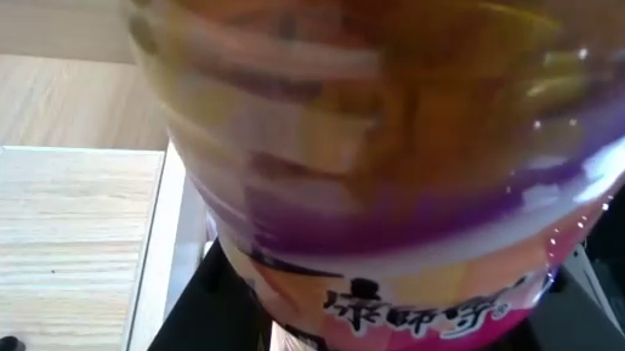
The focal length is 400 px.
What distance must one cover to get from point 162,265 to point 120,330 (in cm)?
4.7

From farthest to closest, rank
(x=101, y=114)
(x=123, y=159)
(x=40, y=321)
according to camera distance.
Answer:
(x=101, y=114) → (x=123, y=159) → (x=40, y=321)

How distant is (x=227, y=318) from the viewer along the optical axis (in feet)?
0.258

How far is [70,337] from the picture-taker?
0.796ft

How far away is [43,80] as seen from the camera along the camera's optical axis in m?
1.067

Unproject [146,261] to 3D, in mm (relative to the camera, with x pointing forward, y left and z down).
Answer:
(276, 113, 59)

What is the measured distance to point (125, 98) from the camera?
106.1cm

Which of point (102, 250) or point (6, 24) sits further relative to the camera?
point (6, 24)

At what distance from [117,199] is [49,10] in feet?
3.067

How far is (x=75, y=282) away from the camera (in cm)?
26.3

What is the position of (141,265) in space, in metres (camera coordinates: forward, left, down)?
(0.275, 0.115, 0.061)

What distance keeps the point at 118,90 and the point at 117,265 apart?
0.932 meters

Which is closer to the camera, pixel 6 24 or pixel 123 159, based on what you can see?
pixel 123 159

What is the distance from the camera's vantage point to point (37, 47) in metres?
1.071

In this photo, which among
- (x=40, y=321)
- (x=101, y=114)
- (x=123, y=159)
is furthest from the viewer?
(x=101, y=114)

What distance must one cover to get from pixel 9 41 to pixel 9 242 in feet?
3.300

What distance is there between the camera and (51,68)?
3.648ft

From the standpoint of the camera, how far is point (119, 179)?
31.8 centimetres

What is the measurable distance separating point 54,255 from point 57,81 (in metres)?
0.974

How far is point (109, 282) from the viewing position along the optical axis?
0.265m

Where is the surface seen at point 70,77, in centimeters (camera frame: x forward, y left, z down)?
(108.7, 62.8, -25.6)

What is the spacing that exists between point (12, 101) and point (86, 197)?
0.910 meters
